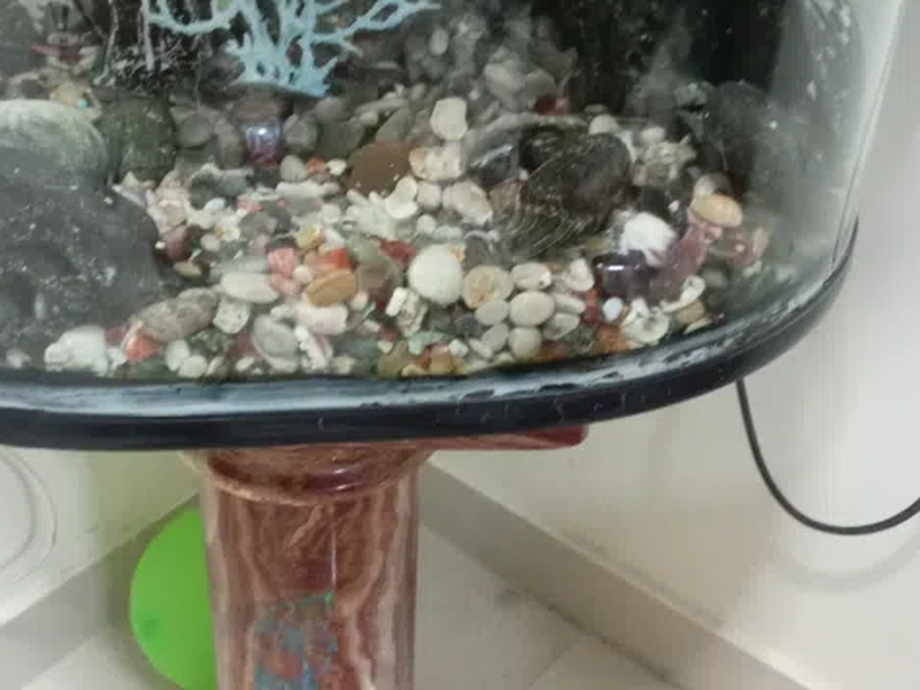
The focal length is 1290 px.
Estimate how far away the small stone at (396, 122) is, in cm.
80.1
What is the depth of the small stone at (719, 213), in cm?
75.1
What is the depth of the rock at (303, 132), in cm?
82.3
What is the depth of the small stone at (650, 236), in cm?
74.0
